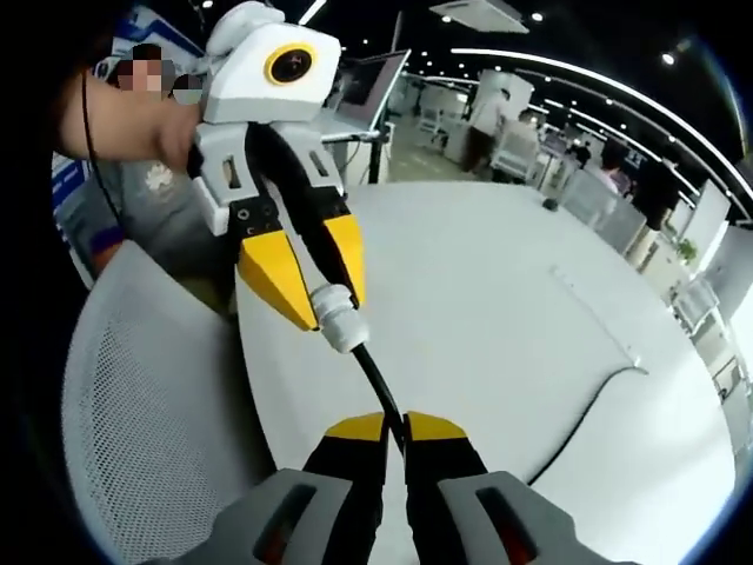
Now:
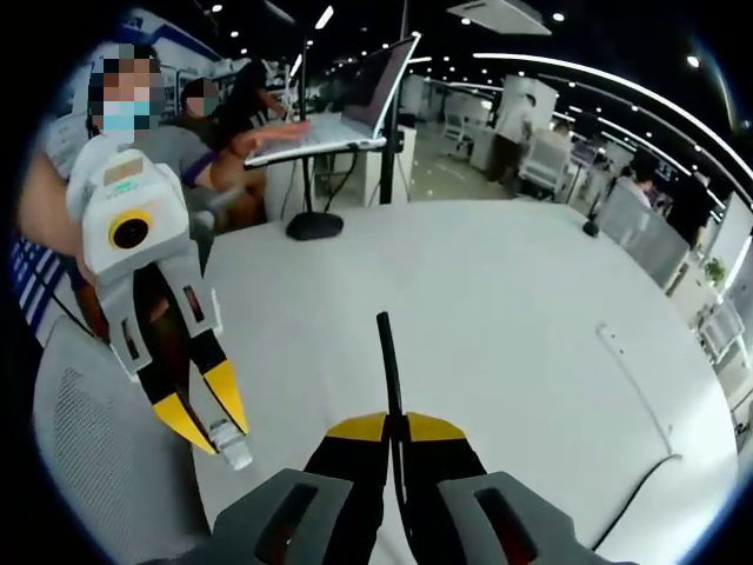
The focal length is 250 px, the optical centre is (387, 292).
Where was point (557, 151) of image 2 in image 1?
[526, 141]
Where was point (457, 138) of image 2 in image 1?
[432, 131]
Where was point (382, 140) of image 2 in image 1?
[377, 133]
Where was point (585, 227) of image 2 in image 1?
[545, 203]
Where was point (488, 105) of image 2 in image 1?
[464, 98]
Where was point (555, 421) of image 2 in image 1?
[519, 319]
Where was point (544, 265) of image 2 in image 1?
[504, 226]
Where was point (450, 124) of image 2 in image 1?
[425, 117]
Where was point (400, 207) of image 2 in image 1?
[385, 186]
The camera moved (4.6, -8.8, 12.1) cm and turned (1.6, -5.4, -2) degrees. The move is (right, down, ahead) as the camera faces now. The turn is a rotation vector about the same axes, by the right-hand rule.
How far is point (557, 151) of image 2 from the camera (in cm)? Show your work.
In image 1: (526, 141)
Lens distortion: too large to triangulate
Depth by eye ≈ 193.0 cm
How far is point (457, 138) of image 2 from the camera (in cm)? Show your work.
In image 1: (432, 131)
Lens distortion: too large to triangulate
Depth by eye ≈ 355.4 cm
